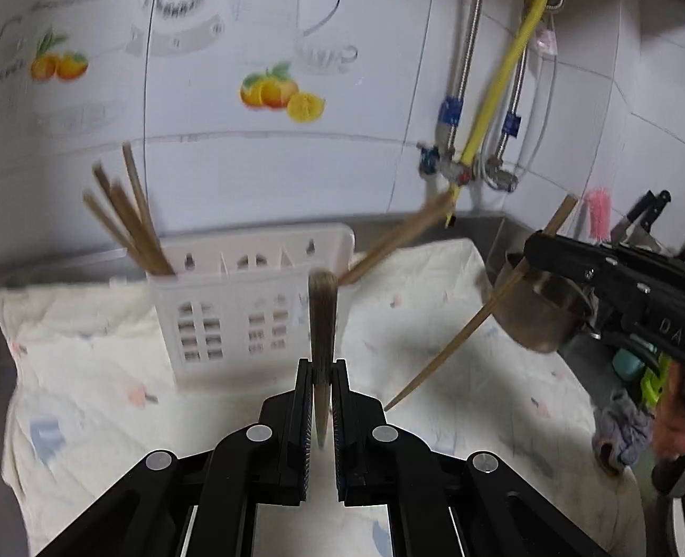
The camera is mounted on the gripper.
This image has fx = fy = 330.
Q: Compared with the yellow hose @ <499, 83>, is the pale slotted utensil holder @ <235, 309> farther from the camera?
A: No
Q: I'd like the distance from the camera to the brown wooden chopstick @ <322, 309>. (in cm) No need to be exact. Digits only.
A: 9
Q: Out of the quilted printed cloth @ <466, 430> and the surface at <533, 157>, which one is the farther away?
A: surface at <533, 157>
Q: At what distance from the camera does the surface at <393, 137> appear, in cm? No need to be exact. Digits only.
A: 41
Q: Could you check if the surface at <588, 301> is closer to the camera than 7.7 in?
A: No
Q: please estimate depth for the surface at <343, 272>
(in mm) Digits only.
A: 343
